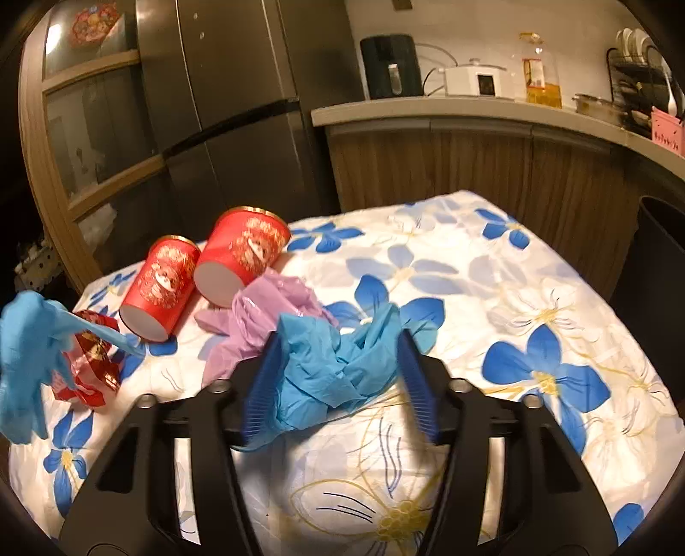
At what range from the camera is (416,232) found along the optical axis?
0.296m

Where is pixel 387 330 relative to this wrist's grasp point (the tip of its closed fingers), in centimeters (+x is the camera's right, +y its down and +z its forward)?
(2.4, -0.6, 0.5)

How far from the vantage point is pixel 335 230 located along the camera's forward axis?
31.9 centimetres

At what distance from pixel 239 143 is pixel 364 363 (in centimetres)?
79.0

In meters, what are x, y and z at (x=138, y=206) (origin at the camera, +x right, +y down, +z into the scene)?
(-0.912, -0.299, 0.899)

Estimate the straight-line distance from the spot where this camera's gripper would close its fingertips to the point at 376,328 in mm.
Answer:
20

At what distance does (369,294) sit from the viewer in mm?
198

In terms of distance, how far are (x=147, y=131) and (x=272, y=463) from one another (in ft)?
4.489

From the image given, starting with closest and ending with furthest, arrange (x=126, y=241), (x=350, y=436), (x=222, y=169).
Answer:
(x=350, y=436), (x=222, y=169), (x=126, y=241)

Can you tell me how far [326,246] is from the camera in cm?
27.5

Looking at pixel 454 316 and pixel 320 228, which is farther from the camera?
pixel 320 228

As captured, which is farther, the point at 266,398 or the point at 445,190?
the point at 445,190

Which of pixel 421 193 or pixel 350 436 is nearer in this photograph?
pixel 350 436

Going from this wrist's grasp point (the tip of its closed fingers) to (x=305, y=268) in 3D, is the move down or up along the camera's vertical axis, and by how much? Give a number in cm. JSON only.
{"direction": "up", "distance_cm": 4.0}

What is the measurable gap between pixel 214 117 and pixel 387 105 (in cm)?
53.8

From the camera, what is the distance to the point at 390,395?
12.1 cm

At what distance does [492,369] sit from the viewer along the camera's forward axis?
0.123 m

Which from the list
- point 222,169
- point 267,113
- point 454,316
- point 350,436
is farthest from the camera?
point 222,169

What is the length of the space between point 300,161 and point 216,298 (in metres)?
0.581

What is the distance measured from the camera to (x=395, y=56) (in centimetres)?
71.2

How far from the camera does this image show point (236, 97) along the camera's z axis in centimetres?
59.3

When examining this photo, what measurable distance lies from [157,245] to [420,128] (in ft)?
2.198

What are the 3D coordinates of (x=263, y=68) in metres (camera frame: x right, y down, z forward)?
(-0.203, -0.545, 0.516)

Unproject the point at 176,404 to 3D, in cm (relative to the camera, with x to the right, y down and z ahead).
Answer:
(-5.6, 4.5, 6.8)

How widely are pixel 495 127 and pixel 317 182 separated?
547 mm

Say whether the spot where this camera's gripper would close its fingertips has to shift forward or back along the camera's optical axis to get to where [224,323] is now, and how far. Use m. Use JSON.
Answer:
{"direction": "forward", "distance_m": 0.053}

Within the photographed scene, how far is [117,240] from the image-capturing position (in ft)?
2.698
